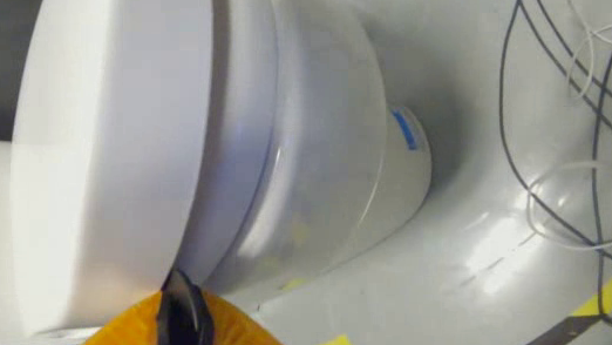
<question>Give an estimate of the distance between pixel <137, 157> and pixel <224, 115>.
[A] 122 mm
[B] 234 mm
[C] 33 mm
[D] 63 mm</question>
<answer>[C]</answer>
<question>depth check: pixel <5, 277> vs pixel <74, 293>, which is farther
[A] pixel <74, 293>
[B] pixel <5, 277></question>
<answer>[B]</answer>
<question>Is pixel <27, 343> nearer the camera than pixel <224, 115>, or is it the reverse?
[A] pixel <27, 343>
[B] pixel <224, 115></question>
<answer>[B]</answer>
<question>Pixel <449, 80> is it farther from camera than pixel <477, 222>?
[A] No
[B] Yes</question>
<answer>[B]</answer>
<question>In this image, is pixel <137, 157> over 200 mm away from the camera?
[A] Yes
[B] No</question>
<answer>[B]</answer>
<question>Measure pixel <27, 343> to pixel <74, 293>, straight line.
[A] 533 mm
[B] 359 mm
[C] 241 mm</question>
<answer>[B]</answer>
<question>What's the straight distance from pixel <477, 222> over to pixel <5, 277>?
[A] 549 mm
[B] 786 mm
[C] 384 mm</question>
<answer>[A]</answer>
